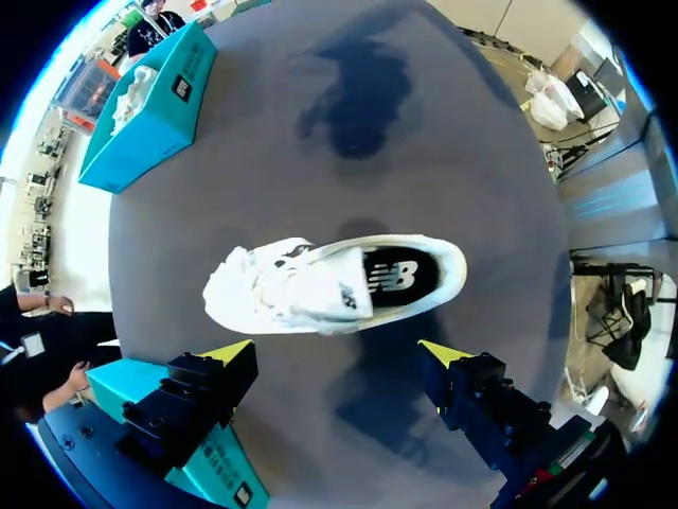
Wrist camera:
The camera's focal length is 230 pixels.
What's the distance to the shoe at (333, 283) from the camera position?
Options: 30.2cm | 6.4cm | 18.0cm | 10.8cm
18.0cm

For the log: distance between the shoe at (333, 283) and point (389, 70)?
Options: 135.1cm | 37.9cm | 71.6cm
37.9cm

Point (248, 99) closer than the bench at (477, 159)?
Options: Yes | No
No

